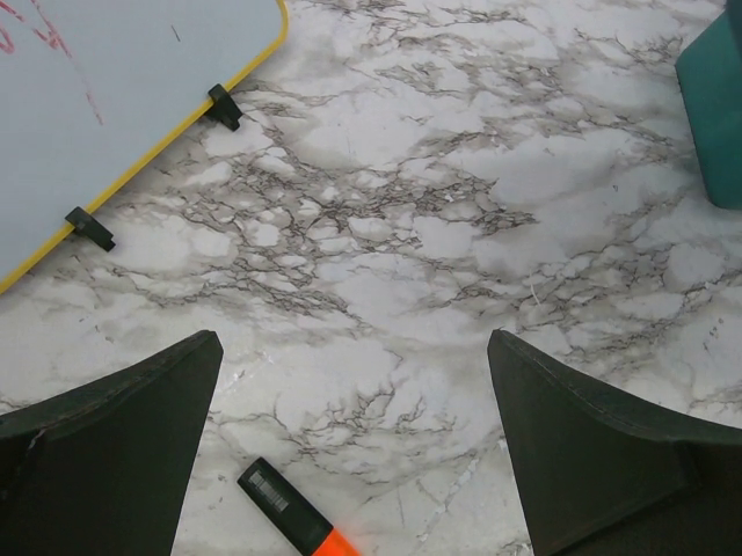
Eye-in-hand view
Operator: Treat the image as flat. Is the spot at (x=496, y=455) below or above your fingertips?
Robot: below
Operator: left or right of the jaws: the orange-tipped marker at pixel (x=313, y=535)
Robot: left
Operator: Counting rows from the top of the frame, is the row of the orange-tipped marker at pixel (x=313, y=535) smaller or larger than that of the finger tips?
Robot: larger
